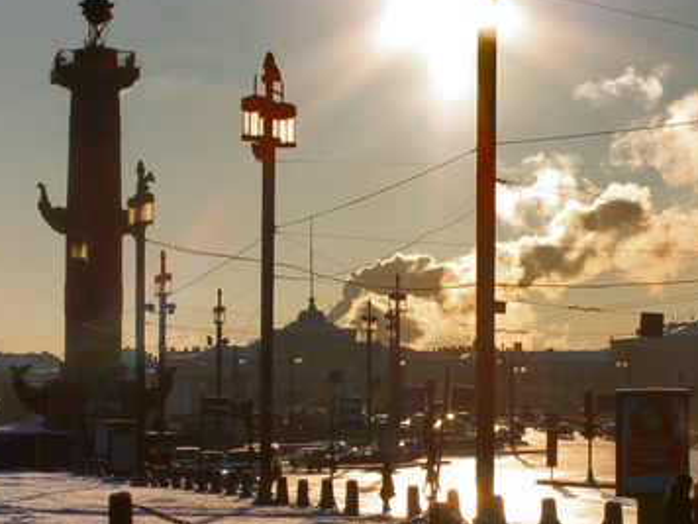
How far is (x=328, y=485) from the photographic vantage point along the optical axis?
4190cm

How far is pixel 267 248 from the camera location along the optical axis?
1675 inches

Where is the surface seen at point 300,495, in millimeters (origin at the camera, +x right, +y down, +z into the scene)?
(-1175, 5747, 43403)

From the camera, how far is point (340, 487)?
58582 mm

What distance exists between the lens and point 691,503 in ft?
64.3

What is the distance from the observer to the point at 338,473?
246 ft

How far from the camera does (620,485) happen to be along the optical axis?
29.8 m

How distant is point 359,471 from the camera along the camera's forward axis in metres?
78.1

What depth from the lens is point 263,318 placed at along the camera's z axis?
1694 inches

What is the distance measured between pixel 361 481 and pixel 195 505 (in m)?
23.7

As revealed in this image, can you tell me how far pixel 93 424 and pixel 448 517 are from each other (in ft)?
193

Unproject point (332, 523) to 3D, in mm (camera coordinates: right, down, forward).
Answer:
(-330, 5269, 35580)

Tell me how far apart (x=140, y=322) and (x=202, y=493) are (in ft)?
32.7

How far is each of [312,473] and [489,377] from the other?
5130cm

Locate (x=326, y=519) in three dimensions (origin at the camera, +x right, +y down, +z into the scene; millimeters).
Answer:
(-468, 5413, 37119)

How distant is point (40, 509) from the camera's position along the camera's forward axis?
39.6 m
